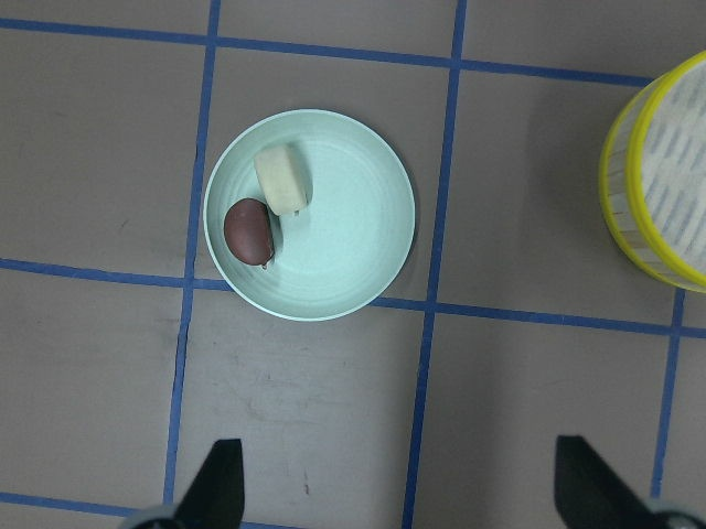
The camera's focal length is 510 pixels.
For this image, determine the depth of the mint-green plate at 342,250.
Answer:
The camera is 504 millimetres from the mint-green plate at 342,250.
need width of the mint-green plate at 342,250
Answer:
That'd be about 199 millimetres.
